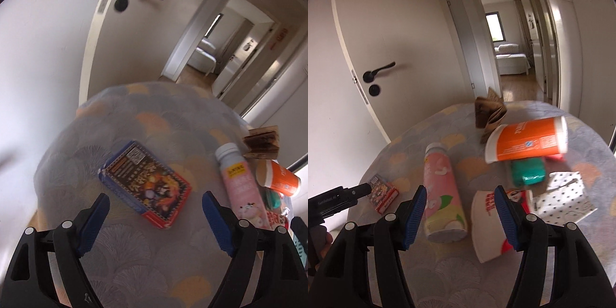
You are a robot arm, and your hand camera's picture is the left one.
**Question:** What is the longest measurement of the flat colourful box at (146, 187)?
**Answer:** 3.7 inches

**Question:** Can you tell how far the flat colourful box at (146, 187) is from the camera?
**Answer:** 5.9 inches

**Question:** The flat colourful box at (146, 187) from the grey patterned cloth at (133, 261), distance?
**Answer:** 3.2 inches

